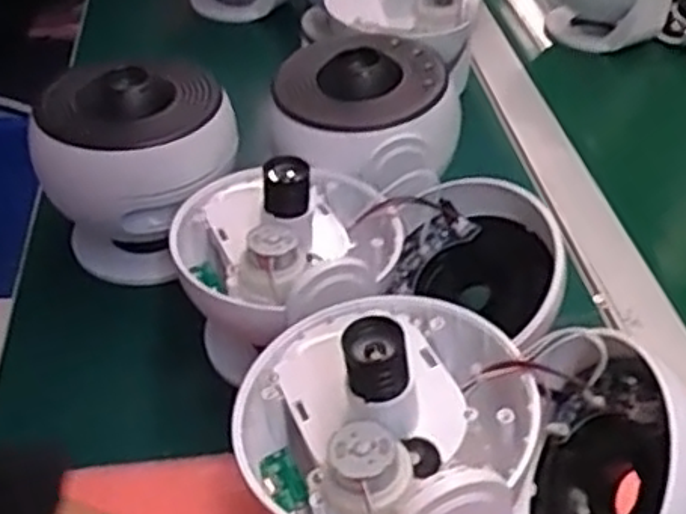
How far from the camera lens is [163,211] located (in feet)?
1.56

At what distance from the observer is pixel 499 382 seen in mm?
347

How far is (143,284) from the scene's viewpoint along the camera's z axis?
1.708 ft

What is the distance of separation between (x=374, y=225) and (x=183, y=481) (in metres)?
0.16

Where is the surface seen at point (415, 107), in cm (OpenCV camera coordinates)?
(4.1, -8.4, 47.9)

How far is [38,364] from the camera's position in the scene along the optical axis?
520 millimetres

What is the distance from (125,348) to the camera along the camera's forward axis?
534 millimetres

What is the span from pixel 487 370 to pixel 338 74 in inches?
8.65

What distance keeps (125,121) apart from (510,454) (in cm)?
27.6

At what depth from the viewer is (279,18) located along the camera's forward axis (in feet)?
2.63

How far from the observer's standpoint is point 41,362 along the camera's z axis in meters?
0.52

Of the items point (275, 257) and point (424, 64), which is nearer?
point (275, 257)

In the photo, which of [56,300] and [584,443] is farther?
[56,300]

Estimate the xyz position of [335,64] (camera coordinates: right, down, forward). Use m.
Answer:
(-0.004, -0.113, 0.498)

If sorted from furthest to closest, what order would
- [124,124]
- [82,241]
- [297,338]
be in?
[82,241] > [124,124] > [297,338]

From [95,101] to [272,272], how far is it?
0.16 m

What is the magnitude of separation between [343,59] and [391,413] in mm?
249

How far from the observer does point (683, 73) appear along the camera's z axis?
44.49 inches

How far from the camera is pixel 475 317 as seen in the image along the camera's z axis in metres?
0.36

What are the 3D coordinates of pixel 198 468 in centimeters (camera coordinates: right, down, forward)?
(-6.8, 10.0, 40.4)

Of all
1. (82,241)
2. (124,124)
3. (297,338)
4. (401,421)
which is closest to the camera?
(401,421)

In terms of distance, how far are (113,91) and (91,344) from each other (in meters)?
0.16

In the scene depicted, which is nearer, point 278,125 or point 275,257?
point 275,257
